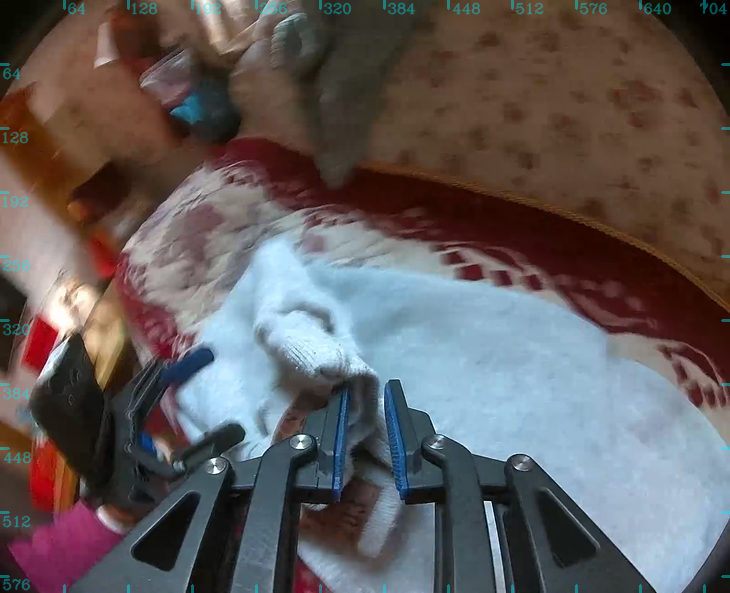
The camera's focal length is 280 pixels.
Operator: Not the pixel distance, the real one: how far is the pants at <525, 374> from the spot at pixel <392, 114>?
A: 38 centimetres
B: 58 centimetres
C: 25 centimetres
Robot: A
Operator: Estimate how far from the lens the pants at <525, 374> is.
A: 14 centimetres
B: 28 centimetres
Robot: A
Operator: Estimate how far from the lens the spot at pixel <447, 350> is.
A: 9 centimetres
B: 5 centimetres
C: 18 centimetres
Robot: C
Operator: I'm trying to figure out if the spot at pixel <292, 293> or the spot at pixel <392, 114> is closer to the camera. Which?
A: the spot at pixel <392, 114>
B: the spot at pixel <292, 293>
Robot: B
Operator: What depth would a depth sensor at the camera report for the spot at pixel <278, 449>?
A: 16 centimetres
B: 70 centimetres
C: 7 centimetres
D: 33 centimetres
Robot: C
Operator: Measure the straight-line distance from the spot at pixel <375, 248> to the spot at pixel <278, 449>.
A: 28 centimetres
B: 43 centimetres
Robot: A
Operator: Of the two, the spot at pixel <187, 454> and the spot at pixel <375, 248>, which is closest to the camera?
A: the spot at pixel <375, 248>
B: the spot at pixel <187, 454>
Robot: B
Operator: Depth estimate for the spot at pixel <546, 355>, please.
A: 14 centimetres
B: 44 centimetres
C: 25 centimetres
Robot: A
